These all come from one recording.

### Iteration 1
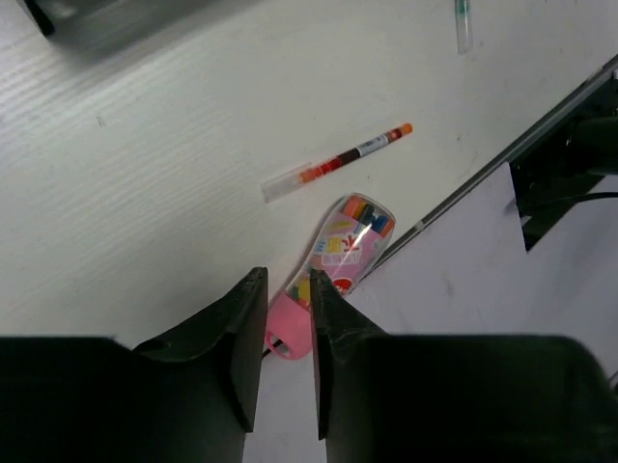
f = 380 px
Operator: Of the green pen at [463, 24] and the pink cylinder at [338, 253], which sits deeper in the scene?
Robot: green pen

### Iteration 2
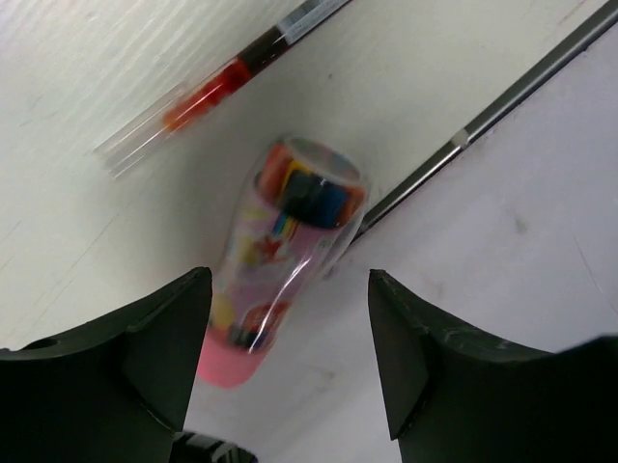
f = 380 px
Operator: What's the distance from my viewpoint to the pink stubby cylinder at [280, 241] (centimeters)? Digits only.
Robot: 14.0
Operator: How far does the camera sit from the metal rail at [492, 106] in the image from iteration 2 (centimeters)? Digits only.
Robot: 18.0
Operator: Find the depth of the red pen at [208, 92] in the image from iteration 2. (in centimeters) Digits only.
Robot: 14.0
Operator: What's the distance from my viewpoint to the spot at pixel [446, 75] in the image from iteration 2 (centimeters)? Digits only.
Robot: 16.5
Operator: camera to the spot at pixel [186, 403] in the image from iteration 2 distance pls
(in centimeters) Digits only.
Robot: 12.0
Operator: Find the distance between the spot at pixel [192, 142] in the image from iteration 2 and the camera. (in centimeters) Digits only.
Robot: 15.3
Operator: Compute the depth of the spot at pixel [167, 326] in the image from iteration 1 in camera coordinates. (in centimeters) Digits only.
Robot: 8.7
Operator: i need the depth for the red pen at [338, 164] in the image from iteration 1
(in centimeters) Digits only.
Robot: 29.3
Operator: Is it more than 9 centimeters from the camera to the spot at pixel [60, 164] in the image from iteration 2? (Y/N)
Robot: Y
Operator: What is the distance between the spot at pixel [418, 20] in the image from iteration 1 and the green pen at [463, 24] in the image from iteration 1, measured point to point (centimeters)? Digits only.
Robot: 5.3
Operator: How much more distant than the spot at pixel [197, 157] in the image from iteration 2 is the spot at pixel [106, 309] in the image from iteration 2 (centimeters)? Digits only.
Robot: 3.3
